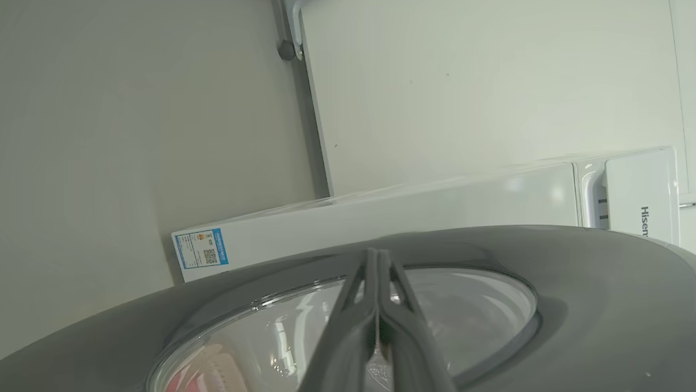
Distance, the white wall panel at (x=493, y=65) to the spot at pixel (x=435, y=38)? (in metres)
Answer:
0.16 m.
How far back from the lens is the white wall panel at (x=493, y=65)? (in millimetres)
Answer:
778 mm.
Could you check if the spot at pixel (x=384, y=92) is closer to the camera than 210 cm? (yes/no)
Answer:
Yes.
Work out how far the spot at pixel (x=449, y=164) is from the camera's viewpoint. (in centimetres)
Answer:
84 cm.
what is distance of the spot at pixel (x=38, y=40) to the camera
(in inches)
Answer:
20 in.
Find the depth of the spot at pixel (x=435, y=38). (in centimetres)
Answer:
83 cm.
